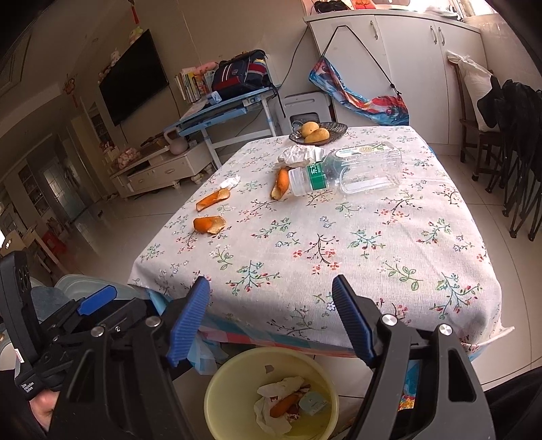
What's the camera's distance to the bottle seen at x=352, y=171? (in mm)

253 millimeters or so.

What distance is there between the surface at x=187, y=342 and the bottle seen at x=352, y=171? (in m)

It's about 0.260 meters.

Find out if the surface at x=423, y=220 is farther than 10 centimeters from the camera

Yep

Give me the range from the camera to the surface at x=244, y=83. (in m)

Around 0.981 meters.

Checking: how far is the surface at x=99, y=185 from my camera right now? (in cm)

Depth: 306.5 centimeters.

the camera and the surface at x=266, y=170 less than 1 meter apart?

Yep

